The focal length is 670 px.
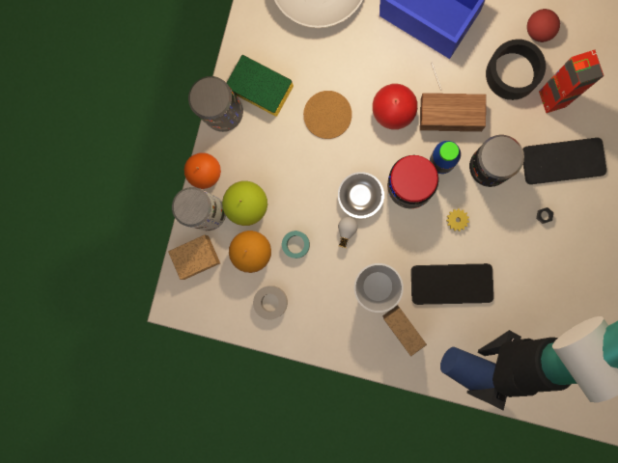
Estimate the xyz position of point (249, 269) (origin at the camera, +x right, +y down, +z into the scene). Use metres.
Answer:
(-0.102, 0.066, 1.159)

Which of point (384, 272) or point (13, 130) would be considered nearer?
point (384, 272)

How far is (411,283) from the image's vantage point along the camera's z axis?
117.9 centimetres

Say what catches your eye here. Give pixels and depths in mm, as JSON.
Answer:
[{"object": "bulb", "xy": [347, 230], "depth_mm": 1168}, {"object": "gear", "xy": [462, 219], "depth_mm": 1173}, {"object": "ball", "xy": [543, 25], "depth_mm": 1138}]

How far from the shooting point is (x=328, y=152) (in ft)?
3.980

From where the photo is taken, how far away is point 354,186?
120.1 cm

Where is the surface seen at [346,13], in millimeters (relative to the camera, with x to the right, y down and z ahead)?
(67, -396, 1205)

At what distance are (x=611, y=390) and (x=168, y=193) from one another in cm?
141.7

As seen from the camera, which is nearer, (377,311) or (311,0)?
(377,311)

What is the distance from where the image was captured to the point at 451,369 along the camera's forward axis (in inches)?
41.11

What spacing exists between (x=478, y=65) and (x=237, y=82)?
1.434 ft

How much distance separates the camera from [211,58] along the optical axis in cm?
196.3

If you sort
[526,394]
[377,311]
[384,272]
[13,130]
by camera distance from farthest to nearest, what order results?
1. [13,130]
2. [384,272]
3. [377,311]
4. [526,394]

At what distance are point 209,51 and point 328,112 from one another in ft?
2.876

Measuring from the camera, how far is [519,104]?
1.187 metres

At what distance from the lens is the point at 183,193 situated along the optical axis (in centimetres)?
110.7

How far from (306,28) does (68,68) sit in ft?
3.443

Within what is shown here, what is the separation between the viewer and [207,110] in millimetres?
1124
